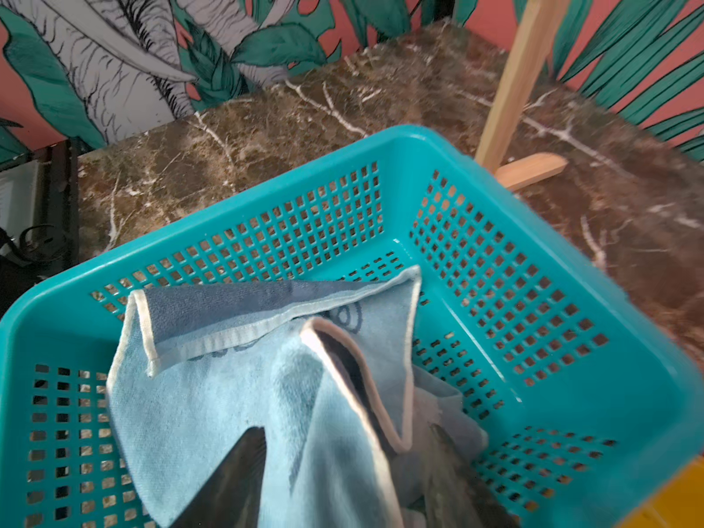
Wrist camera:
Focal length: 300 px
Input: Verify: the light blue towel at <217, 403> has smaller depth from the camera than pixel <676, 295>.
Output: Yes
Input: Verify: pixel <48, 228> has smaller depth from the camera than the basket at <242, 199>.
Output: No
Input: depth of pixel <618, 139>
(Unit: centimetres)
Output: 40.0 cm
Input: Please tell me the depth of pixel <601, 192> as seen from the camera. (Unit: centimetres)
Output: 35.7 cm
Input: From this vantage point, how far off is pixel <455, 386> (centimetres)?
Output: 25.0 cm
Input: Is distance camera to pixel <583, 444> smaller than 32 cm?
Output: Yes
